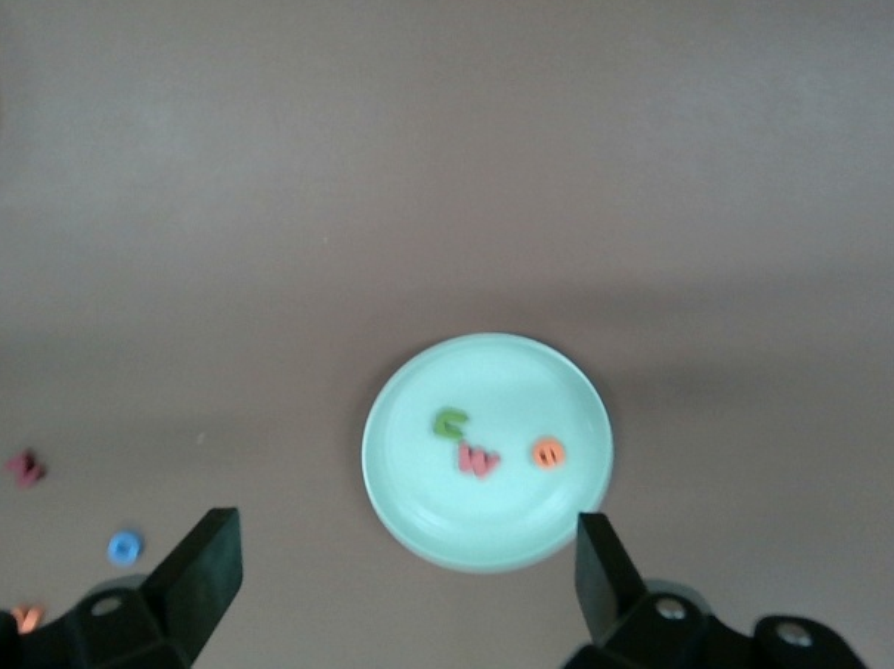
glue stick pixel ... not found
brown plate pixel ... brown plate not found
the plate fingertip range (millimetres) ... 338
